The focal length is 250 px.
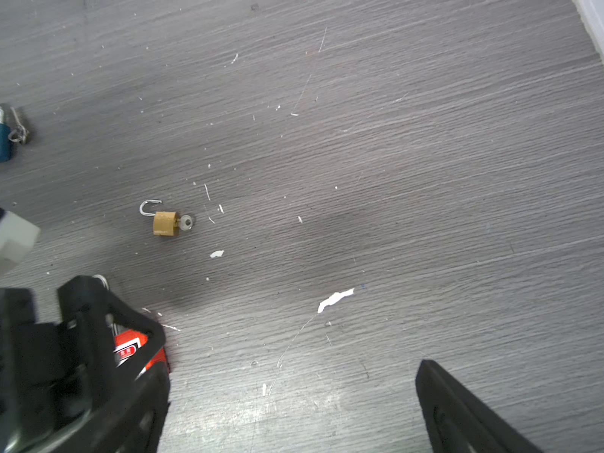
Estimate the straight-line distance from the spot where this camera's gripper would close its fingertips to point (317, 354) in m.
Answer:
0.128

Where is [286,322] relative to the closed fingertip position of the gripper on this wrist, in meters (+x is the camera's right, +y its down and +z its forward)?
(-0.011, 0.026, 0.123)

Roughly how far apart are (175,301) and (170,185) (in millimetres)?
104

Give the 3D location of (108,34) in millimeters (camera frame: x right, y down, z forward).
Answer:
(-219, -204, 284)

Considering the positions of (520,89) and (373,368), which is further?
(520,89)

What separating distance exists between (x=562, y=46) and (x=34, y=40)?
55.9 cm

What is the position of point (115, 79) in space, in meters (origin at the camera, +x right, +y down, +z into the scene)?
(-0.203, -0.150, 0.273)

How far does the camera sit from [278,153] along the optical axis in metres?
0.244

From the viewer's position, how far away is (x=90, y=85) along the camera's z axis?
274 millimetres

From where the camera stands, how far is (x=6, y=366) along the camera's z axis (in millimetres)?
102

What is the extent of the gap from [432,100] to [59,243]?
38.4cm

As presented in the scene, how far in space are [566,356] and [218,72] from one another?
0.385 m

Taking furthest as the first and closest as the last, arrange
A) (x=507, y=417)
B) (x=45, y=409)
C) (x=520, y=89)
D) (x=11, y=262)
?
(x=520, y=89)
(x=507, y=417)
(x=11, y=262)
(x=45, y=409)

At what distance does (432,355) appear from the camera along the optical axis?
0.671 ft

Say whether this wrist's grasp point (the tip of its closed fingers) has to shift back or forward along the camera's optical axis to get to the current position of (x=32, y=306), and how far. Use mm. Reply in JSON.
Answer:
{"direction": "forward", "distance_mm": 25}

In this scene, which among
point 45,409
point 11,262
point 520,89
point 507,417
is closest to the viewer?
point 45,409

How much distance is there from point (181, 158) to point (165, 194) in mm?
37

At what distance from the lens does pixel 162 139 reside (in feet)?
0.839

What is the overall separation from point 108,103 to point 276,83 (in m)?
0.182

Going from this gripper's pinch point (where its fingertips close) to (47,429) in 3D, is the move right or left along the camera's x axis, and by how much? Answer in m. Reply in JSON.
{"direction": "left", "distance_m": 0.103}

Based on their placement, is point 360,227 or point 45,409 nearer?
point 45,409

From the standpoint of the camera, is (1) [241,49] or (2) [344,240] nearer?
(2) [344,240]

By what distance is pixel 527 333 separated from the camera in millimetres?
203

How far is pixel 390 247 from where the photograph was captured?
222 mm

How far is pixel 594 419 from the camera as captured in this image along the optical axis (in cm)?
19.0

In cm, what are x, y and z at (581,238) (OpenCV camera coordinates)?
(22.7, 0.9, 21.2)

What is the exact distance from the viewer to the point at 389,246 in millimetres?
222
